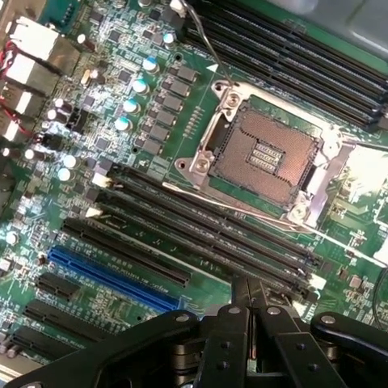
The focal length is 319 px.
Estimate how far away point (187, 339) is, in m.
0.10
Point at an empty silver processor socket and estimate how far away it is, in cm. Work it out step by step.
Position in the image: (263, 149)
Endpoints: (226, 139), (307, 175)
Apparent span = √((307 - 226)² + (175 - 139)²) = 89 px
Real span ≈ 5.8 cm
Distance = focal length × real span / apparent span = 319 × 5.8 / 89 = 20.8 cm
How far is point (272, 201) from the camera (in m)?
0.21
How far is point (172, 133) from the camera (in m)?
0.21
